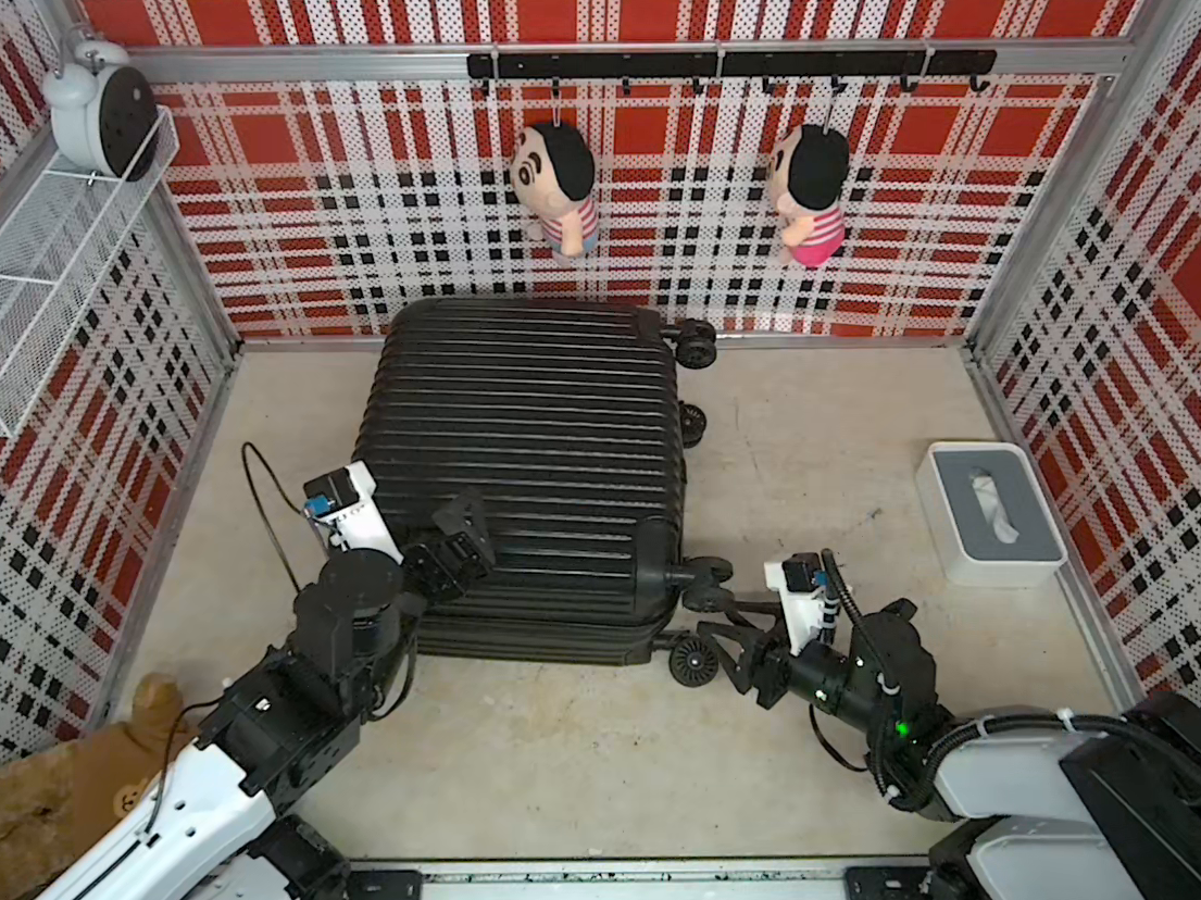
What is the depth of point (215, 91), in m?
0.96
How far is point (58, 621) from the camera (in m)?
0.88
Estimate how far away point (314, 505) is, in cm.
61.5
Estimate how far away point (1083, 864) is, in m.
0.53
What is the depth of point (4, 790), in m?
0.72
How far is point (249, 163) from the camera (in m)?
1.04
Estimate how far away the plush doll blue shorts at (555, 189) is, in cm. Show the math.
Real size ≈ 10.5 cm
Edges: (513, 189), (597, 189)
Size in pixels = 597 - 513 = 84 px
Focal length ≈ 800 px
Distance = focal length · real size / size in pixels = 800 · 10.5 / 84 = 100.0 cm
